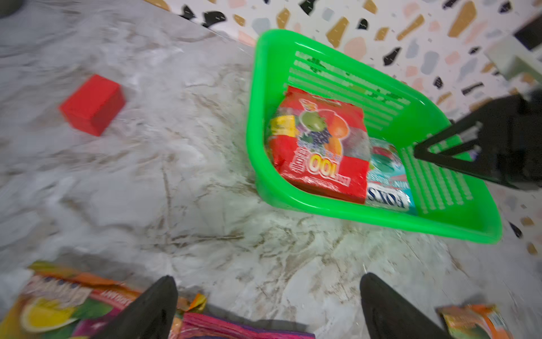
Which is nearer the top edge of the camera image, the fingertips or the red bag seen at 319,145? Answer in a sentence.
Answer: The red bag seen at 319,145 is nearer the top of the camera image than the fingertips.
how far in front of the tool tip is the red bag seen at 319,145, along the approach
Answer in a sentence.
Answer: For the fingertips to be even with the red bag seen at 319,145, the arm must advance 0.172 metres.
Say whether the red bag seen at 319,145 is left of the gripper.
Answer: no
